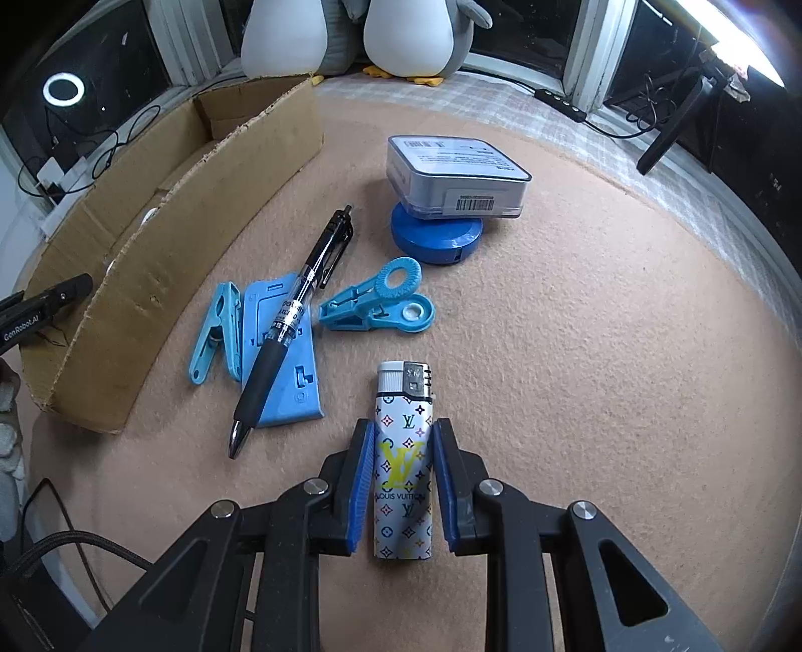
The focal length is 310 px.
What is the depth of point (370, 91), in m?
0.252
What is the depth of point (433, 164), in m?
0.133
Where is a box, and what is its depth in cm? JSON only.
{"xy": [210, 161], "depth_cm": 10.9}
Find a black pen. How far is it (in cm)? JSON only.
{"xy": [332, 243], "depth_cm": 15.2}
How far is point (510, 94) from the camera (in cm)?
25.5
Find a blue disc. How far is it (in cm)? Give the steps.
Position in the image: (430, 240)
Opposite edges: (391, 228), (476, 245)
Size in pixels = sqrt((476 - 391)^2 + (245 - 228)^2) = 87 px
Real size ≈ 4.4 cm
Depth = focal length * real size / size in pixels = 310 * 4.4 / 87 = 15.7 cm
